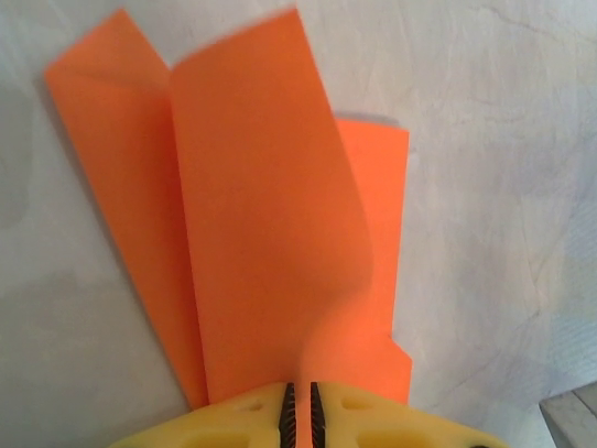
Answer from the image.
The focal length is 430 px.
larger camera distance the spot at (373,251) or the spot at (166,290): The spot at (373,251).
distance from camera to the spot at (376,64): 10 centimetres.
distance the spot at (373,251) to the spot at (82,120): 7 centimetres.
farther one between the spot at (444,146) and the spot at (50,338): The spot at (444,146).
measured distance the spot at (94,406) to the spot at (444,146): 11 centimetres.
